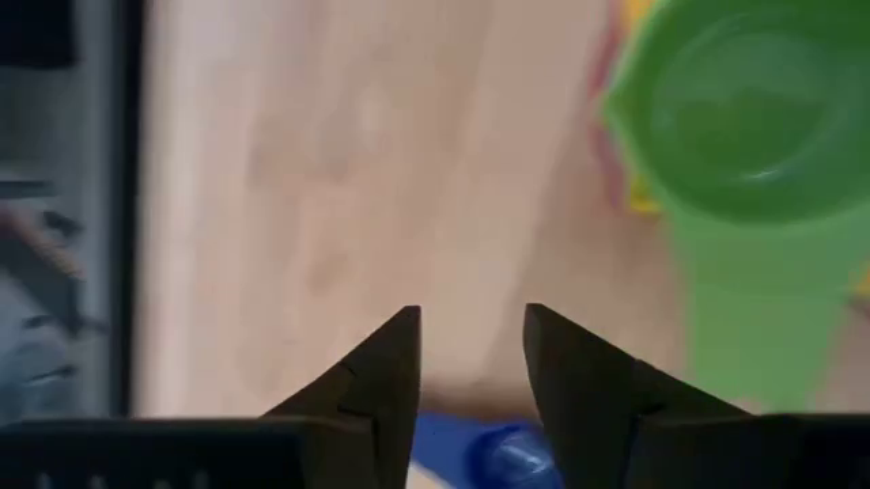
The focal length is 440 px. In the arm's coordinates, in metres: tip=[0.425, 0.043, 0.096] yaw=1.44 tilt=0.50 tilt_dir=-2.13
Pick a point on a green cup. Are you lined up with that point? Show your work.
Green cup: at (733, 125)
Going straight down, the gripper lands at: (561, 260)
Error right in the picture ≈ 0.057 m
Error up in the picture ≈ 0.052 m
Picture right, in the arm's axes = (cos(yaw), sin(yaw)) = (cos(1.44), sin(1.44)) = (0.130, 0.991)
Picture up, in the arm's axes = (-sin(yaw), cos(yaw)) = (-0.991, 0.130)
Move = error right × picture right + error up × picture up = 0.057 × (0.130, 0.991) + 0.052 × (-0.991, 0.130) = (-0.044, 0.063) m
Goal = tip + move = (0.425, 0.043) + (-0.044, 0.063) = (0.381, 0.106) m
Distance to move = √((-0.044)² + 0.063²) = 0.077 m
Lined up (within 0.02 m)? 0.077 ≥ 0.02, so no
